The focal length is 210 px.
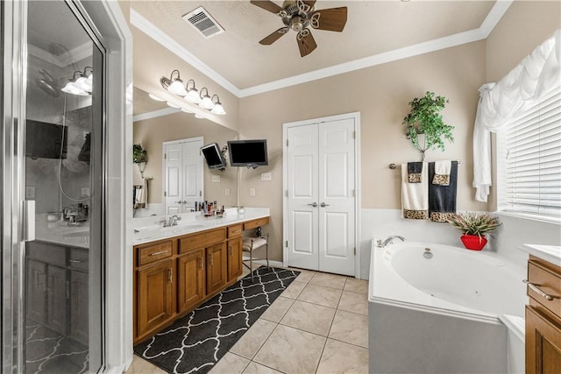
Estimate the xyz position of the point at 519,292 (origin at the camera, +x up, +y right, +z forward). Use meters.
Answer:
(-0.73, 1.64, 1.42)

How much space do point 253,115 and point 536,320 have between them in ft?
11.0

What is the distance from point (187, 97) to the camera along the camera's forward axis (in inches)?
95.7

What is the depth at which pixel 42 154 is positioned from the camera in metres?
0.86

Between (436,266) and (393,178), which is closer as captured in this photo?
(436,266)

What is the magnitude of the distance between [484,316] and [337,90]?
268 centimetres

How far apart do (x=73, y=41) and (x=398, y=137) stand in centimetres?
286

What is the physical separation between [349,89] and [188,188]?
8.09ft

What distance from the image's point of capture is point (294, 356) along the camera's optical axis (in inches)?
55.9

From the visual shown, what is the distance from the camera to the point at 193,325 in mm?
1737

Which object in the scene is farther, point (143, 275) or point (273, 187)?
point (273, 187)

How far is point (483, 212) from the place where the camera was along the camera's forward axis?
7.07ft

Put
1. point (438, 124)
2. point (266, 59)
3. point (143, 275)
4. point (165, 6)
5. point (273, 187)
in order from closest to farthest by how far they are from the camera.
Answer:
point (143, 275), point (165, 6), point (438, 124), point (266, 59), point (273, 187)

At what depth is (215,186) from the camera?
293cm

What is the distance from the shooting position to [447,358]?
3.46ft

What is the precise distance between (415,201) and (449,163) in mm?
516

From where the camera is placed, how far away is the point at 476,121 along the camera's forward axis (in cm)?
214

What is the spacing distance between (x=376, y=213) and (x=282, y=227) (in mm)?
1308

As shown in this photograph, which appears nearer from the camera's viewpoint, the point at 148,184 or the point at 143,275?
the point at 143,275

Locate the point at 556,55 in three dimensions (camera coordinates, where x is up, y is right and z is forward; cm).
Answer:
(75, 157, 118)

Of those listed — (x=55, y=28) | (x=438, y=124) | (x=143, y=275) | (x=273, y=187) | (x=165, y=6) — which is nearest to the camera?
(x=55, y=28)

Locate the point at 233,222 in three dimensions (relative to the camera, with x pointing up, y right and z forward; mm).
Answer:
(-418, -560, 2467)

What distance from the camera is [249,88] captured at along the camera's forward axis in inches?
132
